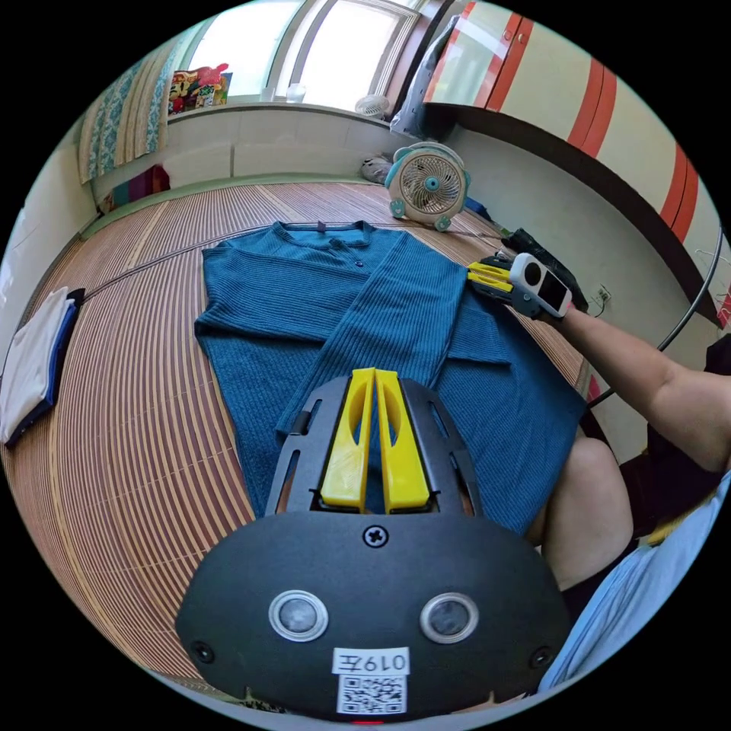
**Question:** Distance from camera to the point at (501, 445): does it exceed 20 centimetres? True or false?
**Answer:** True

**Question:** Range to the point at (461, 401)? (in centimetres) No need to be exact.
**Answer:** Approx. 30 centimetres

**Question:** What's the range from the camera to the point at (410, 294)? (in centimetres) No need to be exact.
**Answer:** Approx. 39 centimetres

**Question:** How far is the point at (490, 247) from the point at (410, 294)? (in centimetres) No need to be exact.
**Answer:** Approx. 82 centimetres

